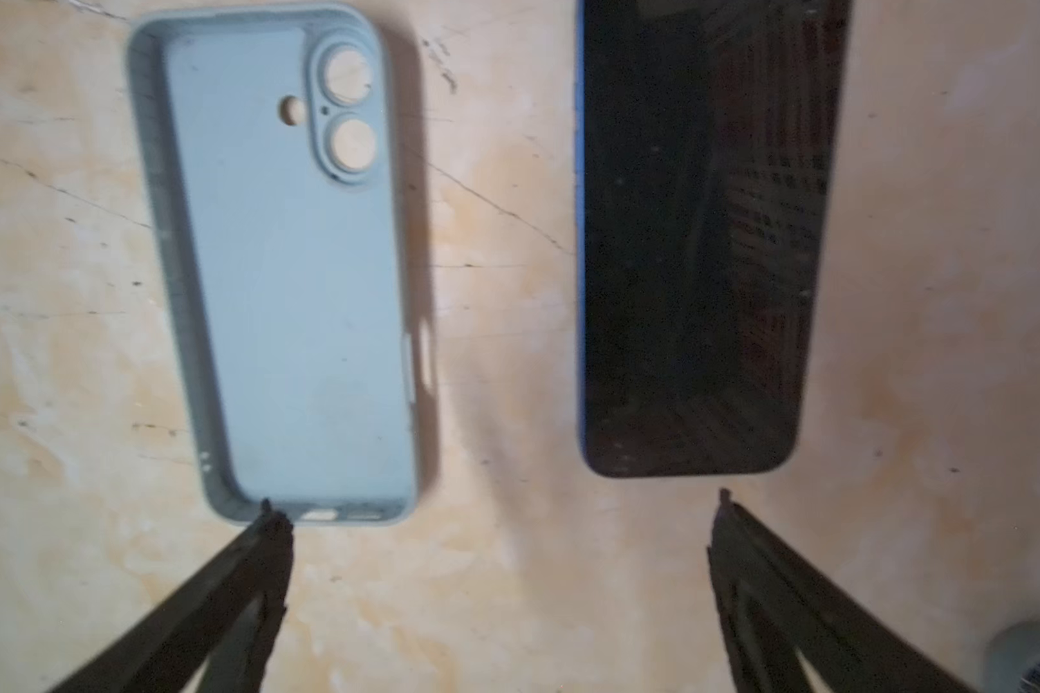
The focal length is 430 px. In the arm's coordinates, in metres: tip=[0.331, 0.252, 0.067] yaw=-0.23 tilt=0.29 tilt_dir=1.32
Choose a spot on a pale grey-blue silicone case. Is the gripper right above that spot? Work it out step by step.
Pale grey-blue silicone case: at (278, 240)
Going straight down, the gripper lands at: (493, 424)
Gap right in the picture: about -0.067 m
Gap up in the picture: about 0.059 m
Picture right, in the arm's axes = (cos(yaw), sin(yaw)) = (cos(-0.23), sin(-0.23)) = (0.974, -0.228)
Picture up, in the arm's axes = (-sin(yaw), cos(yaw)) = (0.228, 0.974)
Move = gap right * picture right + gap up * picture up = -0.067 * (0.974, -0.228) + 0.059 * (0.228, 0.974) = (-0.052, 0.073) m
Goal = tip + move = (0.331, 0.252) + (-0.052, 0.073) = (0.279, 0.325) m
Distance to move = sqrt((-0.052)^2 + 0.073^2) = 0.090 m
Lined up (within 0.02 m)? 0.090 >= 0.02, so no
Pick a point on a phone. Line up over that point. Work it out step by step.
Phone: at (712, 18)
Going straight down, the gripper lands at: (493, 424)
Gap right in the picture: about 0.059 m
Gap up in the picture: about 0.113 m
Picture right, in the arm's axes = (cos(yaw), sin(yaw)) = (cos(-0.23), sin(-0.23)) = (0.974, -0.228)
Picture up, in the arm's axes = (-sin(yaw), cos(yaw)) = (0.228, 0.974)
Move = gap right * picture right + gap up * picture up = 0.059 * (0.974, -0.228) + 0.113 * (0.228, 0.974) = (0.083, 0.097) m
Goal = tip + move = (0.331, 0.252) + (0.083, 0.097) = (0.414, 0.349) m
Distance to move = sqrt(0.083^2 + 0.097^2) = 0.128 m
Already lined up (within 0.02 m)? 0.128 >= 0.02, so no
